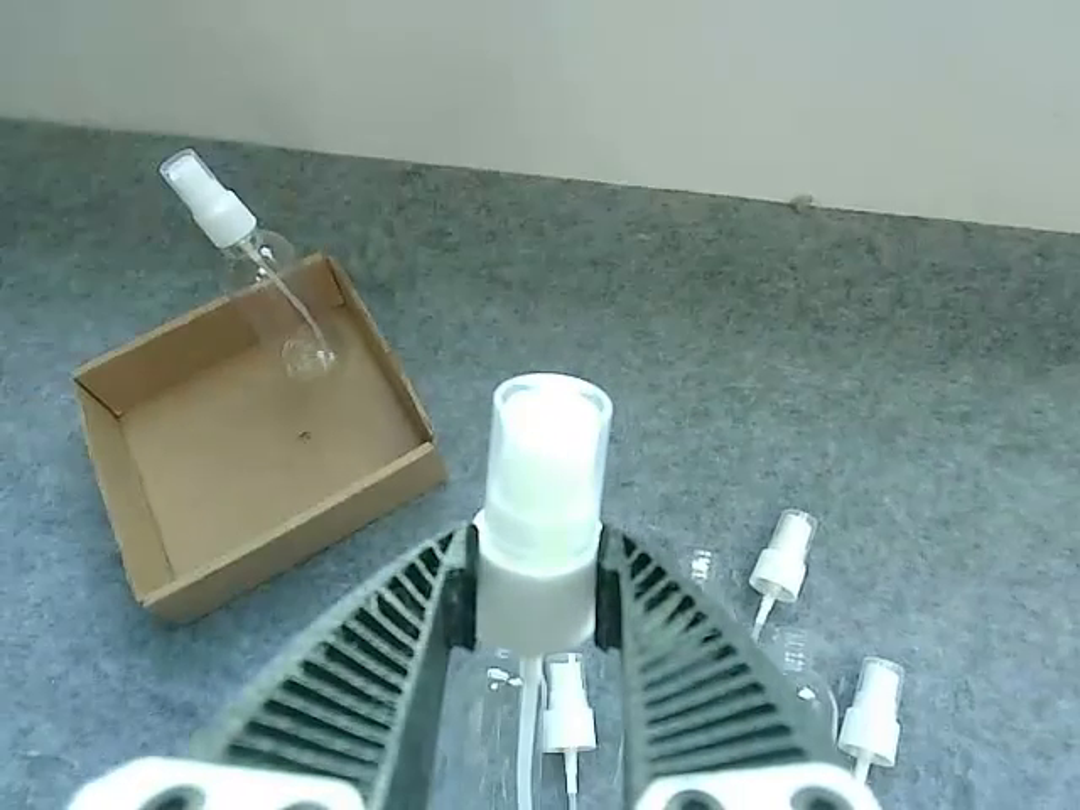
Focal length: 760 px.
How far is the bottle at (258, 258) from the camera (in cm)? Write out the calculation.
Actual size ~ 3.5 cm
Edges: (228, 276), (288, 241)
Size in pixels = sqrt((288 - 228)**2 + (276 - 241)**2) = 69 px
Depth = focal length * actual size / size in pixels = 760 * 3.5 / 69 = 38.6 cm
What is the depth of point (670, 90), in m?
0.436
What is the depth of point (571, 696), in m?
0.339
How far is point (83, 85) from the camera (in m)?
0.552
